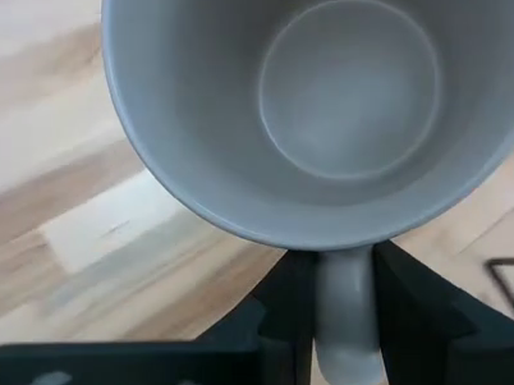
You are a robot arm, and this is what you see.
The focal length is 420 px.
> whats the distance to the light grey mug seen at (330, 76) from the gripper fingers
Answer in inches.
approx. 2.1 in
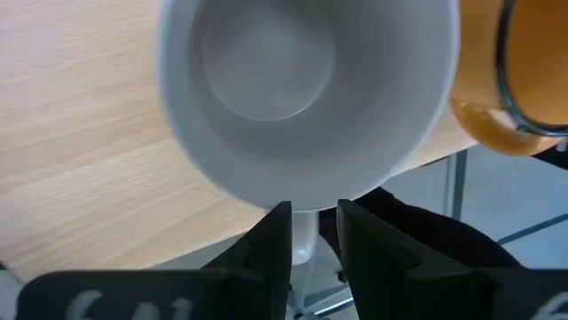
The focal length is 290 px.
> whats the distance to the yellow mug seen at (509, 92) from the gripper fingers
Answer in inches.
approx. 3.6 in
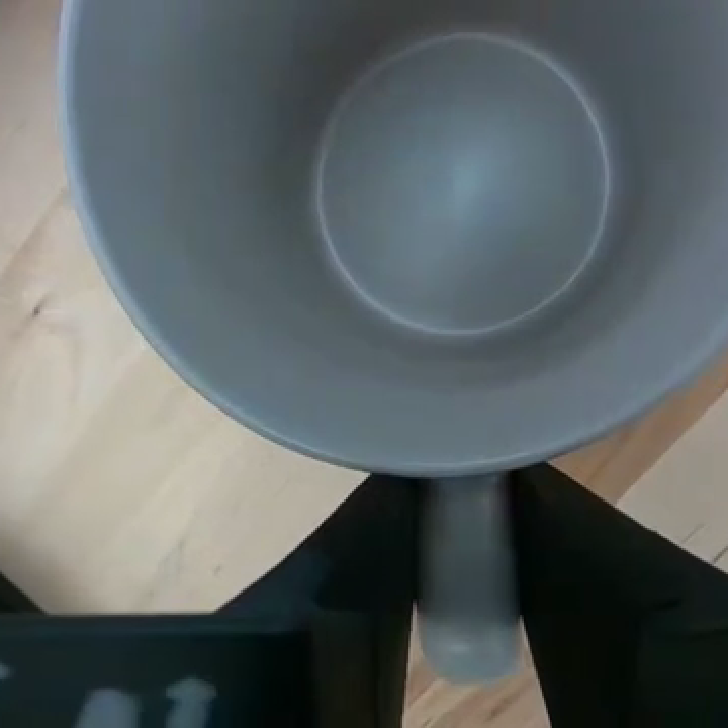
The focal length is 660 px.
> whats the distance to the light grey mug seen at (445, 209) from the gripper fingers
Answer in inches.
approx. 2.1 in
